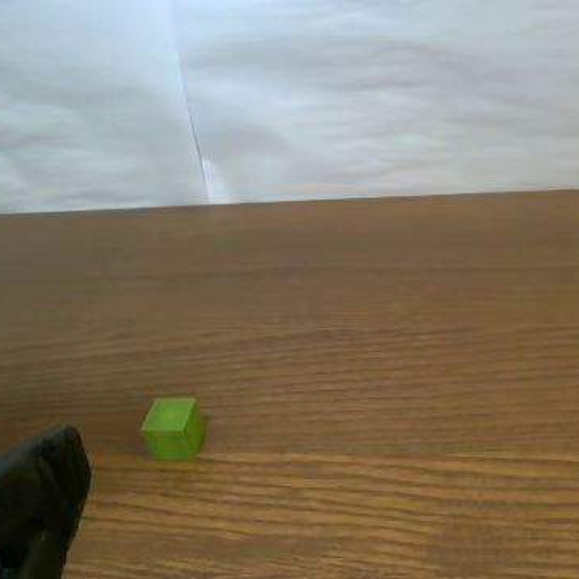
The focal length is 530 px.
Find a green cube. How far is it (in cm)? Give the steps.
Location: (171, 427)
Endpoints: (140, 429), (205, 429)
Apparent size = 205 - 140 = 65 px
Physical size ~ 3.8 cm
Depth = focal length * physical size / apparent size = 530 * 3.8 / 65 = 31.0 cm
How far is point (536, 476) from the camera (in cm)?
28.9
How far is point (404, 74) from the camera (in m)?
0.555
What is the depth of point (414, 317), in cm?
42.5
